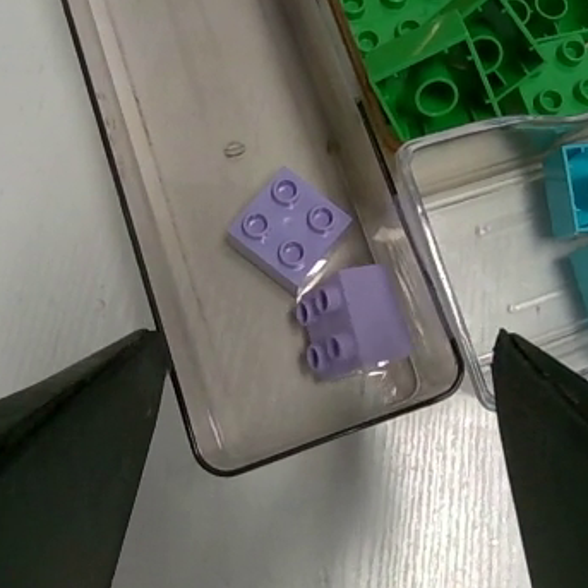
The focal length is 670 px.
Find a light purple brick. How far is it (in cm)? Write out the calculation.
Pixel: (288, 230)
Edge pixels: (257, 266), (318, 192)
Size in the image = √((318 - 257)² + (266 - 192)²) = 96 px
Real size ≈ 3.4 cm
Depth = focal length × real size / size in the image = 670 × 3.4 / 96 = 23.7 cm
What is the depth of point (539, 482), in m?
0.112
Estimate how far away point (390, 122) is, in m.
0.202
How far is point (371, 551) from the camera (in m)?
0.231
